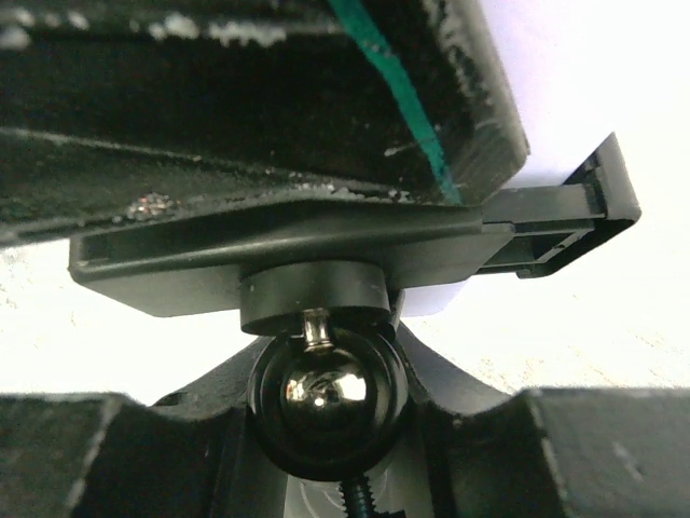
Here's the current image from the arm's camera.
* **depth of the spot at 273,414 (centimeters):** 7.1
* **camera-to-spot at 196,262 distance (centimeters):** 6.3
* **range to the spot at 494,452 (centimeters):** 4.8
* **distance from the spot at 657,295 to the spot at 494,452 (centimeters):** 27.8
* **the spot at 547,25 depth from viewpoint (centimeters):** 4.6
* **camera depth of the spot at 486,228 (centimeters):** 7.0
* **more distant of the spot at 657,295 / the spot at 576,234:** spot at 657,295
